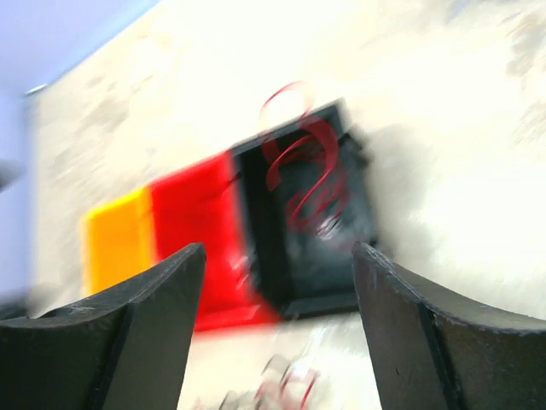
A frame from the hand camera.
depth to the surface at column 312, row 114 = 293 mm
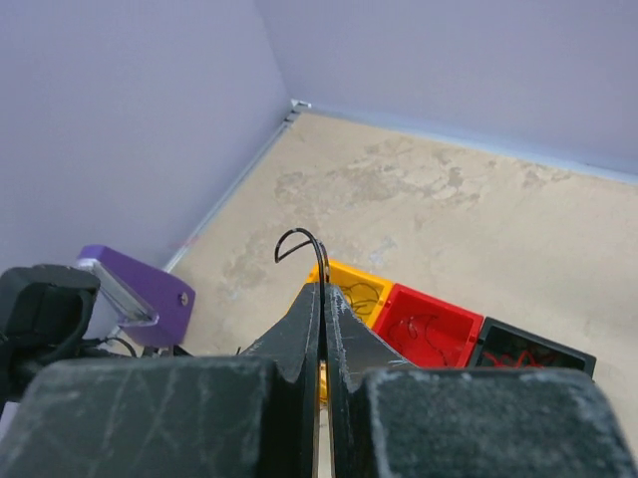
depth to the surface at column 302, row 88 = 903 mm
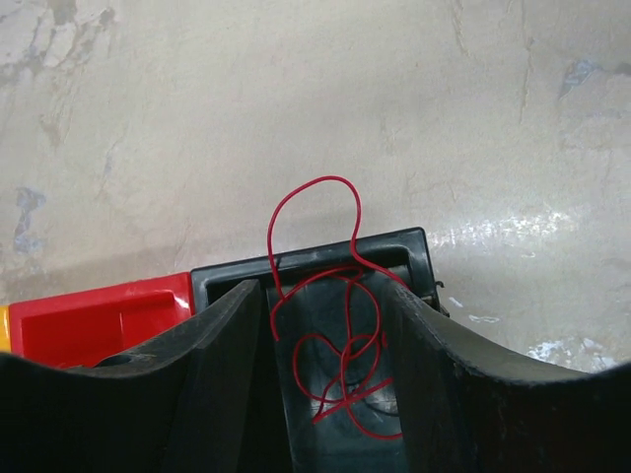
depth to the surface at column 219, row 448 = 94 mm
